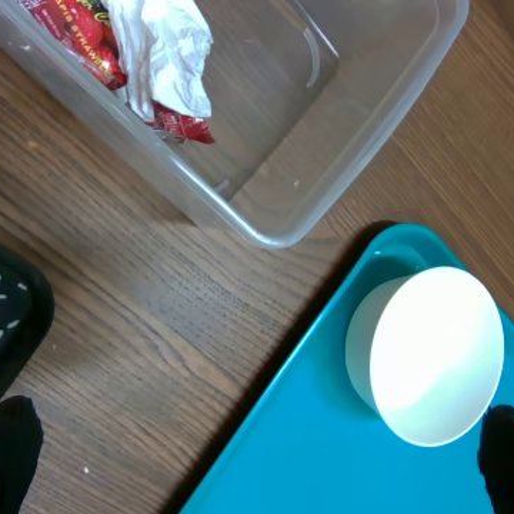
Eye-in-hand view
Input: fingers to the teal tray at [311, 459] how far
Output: Approx. 0.255 meters
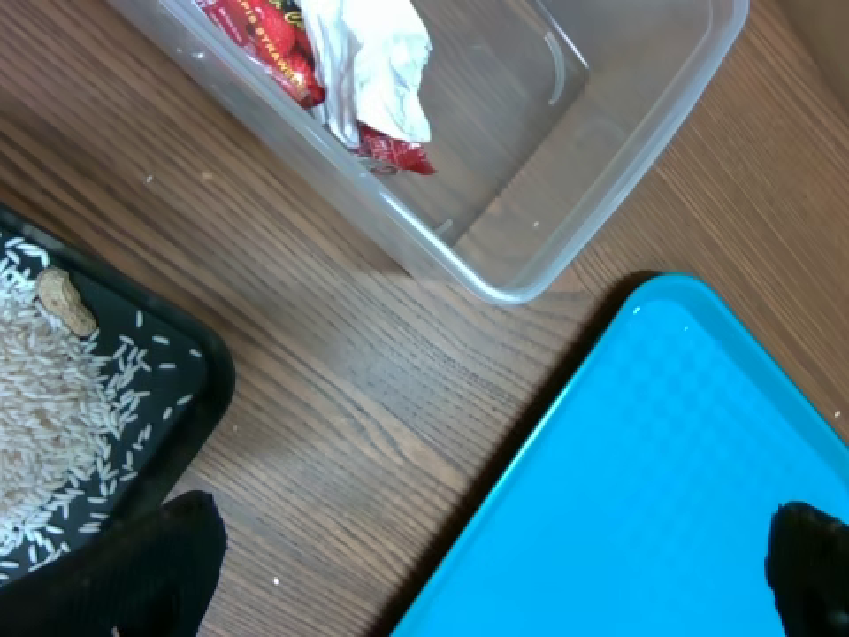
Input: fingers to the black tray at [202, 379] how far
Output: Approx. 0.191 meters
